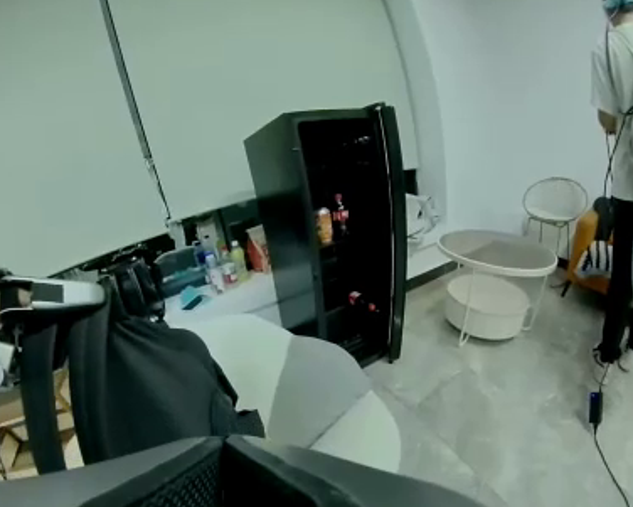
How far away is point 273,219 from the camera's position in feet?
3.257

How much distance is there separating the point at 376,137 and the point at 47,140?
1.359 m

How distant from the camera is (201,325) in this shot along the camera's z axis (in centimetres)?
76.3

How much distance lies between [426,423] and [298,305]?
683 mm

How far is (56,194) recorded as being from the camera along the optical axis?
764mm

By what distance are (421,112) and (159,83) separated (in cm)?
162.5

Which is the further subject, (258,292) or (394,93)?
(394,93)

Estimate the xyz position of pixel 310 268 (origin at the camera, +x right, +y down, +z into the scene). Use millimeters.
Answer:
(-19, 50, 871)

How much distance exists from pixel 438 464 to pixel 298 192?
3.307ft

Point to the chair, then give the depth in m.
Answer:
(320,383), 0.662 m

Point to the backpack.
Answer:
[133, 383]

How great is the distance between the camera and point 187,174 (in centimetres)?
110.0

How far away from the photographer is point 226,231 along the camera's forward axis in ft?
5.258

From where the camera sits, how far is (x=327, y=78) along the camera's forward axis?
1.413 metres

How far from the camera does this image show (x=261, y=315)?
1229mm

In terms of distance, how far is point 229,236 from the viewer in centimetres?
159.6

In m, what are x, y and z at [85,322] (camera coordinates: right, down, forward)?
(-0.230, 0.062, 0.179)

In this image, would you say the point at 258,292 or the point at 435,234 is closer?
the point at 258,292

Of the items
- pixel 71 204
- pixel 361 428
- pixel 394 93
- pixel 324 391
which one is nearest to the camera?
pixel 361 428
